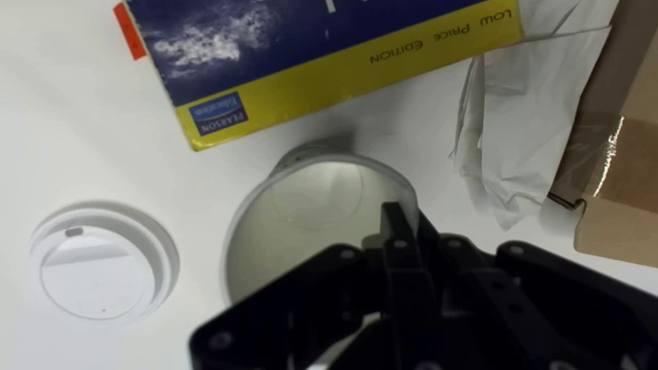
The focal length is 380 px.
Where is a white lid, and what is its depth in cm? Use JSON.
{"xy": [104, 256], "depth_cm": 24.0}
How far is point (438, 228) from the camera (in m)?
0.280
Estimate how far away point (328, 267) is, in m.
0.112
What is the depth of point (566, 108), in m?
0.233
